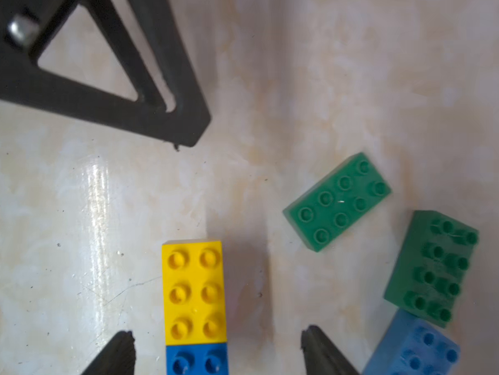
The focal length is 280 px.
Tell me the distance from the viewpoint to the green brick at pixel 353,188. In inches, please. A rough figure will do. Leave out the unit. 7
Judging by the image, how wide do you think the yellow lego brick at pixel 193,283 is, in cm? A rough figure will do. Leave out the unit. 3
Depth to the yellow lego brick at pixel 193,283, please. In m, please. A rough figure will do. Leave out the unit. 0.14
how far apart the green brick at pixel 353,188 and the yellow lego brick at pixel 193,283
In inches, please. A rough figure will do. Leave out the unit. 5
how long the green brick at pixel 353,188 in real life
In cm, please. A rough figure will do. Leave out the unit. 7
